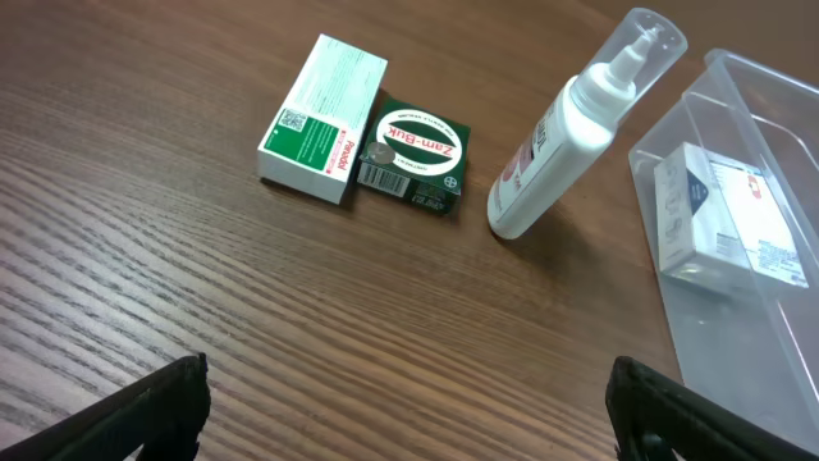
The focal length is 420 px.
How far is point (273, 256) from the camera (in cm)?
22.1
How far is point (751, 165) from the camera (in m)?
0.257
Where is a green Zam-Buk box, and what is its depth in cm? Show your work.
Pixel: (413, 154)
Edge pixels: (367, 137), (464, 174)
Size in the image = √((464 - 367)² + (174 - 137)²) = 104 px
Actual size ≈ 6.4 cm
Depth = focal length · actual size / size in the image = 420 · 6.4 / 104 = 25.8 cm
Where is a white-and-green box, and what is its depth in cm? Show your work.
Pixel: (311, 141)
Edge pixels: (285, 103), (364, 131)
Size in the image = √((364 - 285)² + (131 - 103)²) = 84 px
Actual size ≈ 4.9 cm
Depth = focal length · actual size / size in the image = 420 · 4.9 / 84 = 24.5 cm
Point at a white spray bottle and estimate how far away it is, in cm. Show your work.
Pixel: (576, 128)
Edge pixels: (553, 103), (607, 147)
Size in the image = √((607 - 553)² + (147 - 103)²) = 70 px
Actual size ≈ 3.4 cm
Depth = focal length · actual size / size in the image = 420 · 3.4 / 70 = 20.4 cm
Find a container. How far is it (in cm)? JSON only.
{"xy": [744, 114], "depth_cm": 25.6}
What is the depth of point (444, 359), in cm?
22.0
